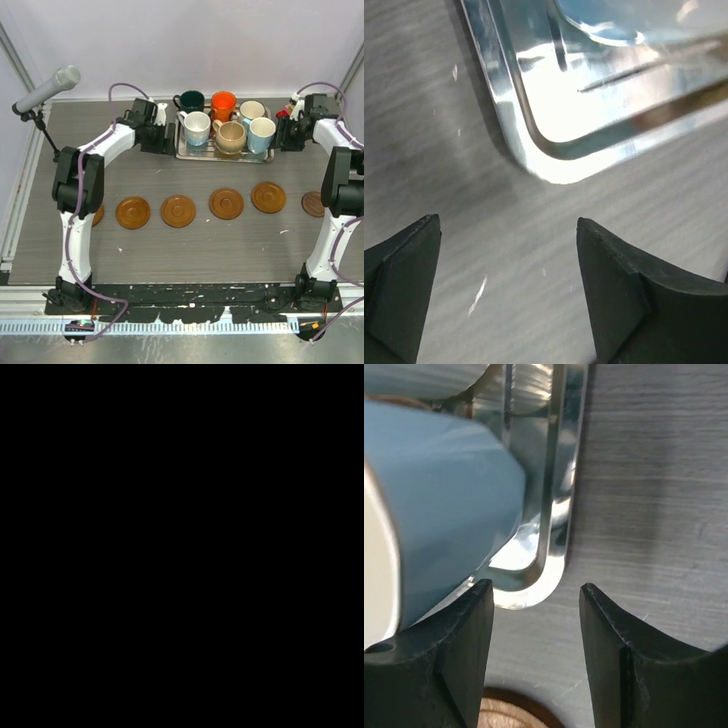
The surface at (x=585, y=151) — depth?
A. 19 centimeters
B. 11 centimeters
C. 32 centimeters
D. 7 centimeters
A
which one closer to camera, the surface at (x=581, y=122) or the surface at (x=635, y=234)?
A. the surface at (x=581, y=122)
B. the surface at (x=635, y=234)
A
am i right that the surface at (x=657, y=245) is further from camera than the surface at (x=376, y=196)
A. Yes
B. No
A
Do you think the surface at (x=413, y=329) or the surface at (x=474, y=331) is closer to the camera?
A. the surface at (x=413, y=329)
B. the surface at (x=474, y=331)
A
how far the surface at (x=376, y=196) from the surface at (x=657, y=245)
A. 18 centimeters
B. 43 centimeters
C. 28 centimeters
A
What's the distance between the surface at (x=635, y=234) and the surface at (x=585, y=151)?
A. 5 centimeters
B. 7 centimeters
C. 10 centimeters
D. 3 centimeters
B
Determine the distance from the surface at (x=413, y=329) to the surface at (x=474, y=331).
A. 33 centimeters
B. 18 centimeters
C. 9 centimeters
C
